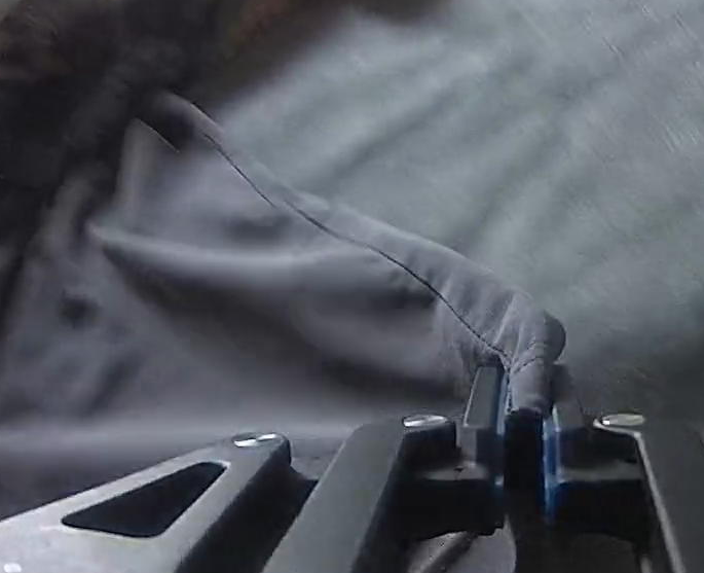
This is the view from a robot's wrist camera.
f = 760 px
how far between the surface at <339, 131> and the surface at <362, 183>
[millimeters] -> Roughly 59 mm.
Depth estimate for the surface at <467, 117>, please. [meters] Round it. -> That's 0.32 m.
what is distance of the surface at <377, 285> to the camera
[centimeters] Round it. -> I'd say 22 cm.
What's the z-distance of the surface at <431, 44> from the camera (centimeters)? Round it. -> Close to 39 cm.
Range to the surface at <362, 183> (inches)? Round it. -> About 13 in.
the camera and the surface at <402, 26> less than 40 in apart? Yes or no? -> yes
